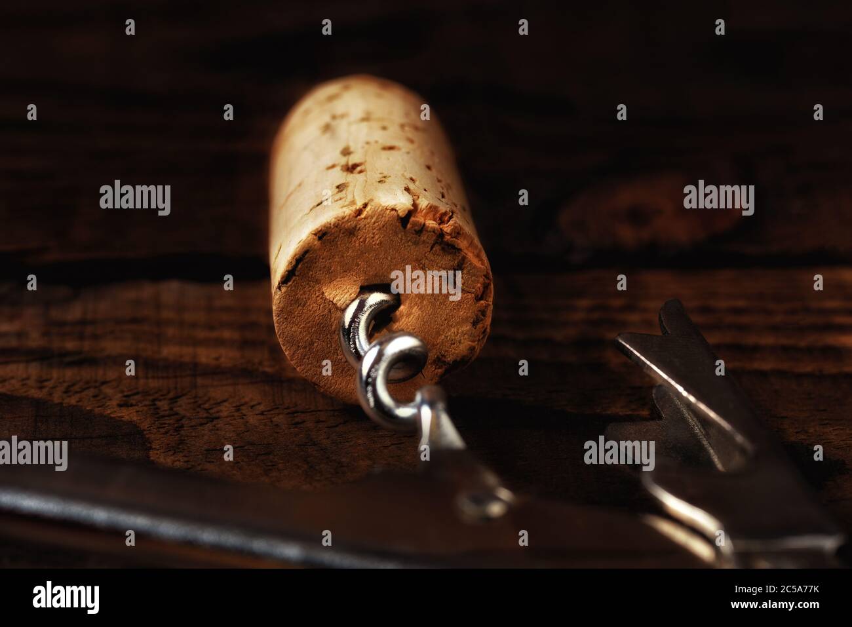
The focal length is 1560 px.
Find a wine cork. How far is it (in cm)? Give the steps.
Pixel: (371, 232)
Opposite edges: (343, 78), (402, 398)
Span in the image = √((402 − 343)² + (398 − 78)²) = 325 px
Real span ≈ 3.7 cm
Depth = focal length × real span ÷ span in the image = 1560 × 3.7 ÷ 325 = 17.8 cm
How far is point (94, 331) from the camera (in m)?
0.200
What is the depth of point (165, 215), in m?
0.230
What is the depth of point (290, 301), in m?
0.176
